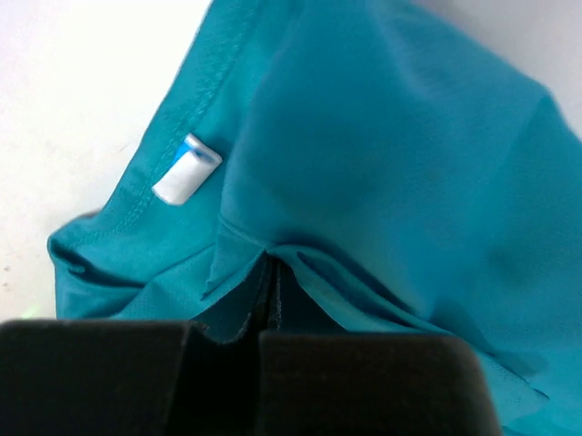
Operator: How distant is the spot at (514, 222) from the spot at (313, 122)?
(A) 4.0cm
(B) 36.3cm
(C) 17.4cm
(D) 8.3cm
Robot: D
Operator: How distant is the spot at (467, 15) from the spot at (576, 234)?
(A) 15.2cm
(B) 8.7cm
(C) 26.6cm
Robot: B
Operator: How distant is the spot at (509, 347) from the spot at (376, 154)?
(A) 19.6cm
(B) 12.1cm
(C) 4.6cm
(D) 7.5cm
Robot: B
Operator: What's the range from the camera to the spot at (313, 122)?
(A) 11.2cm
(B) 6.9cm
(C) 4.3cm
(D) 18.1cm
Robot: A
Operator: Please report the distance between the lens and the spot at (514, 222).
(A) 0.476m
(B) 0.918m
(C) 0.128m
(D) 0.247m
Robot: C
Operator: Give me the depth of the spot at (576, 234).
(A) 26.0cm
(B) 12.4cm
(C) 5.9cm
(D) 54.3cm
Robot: B
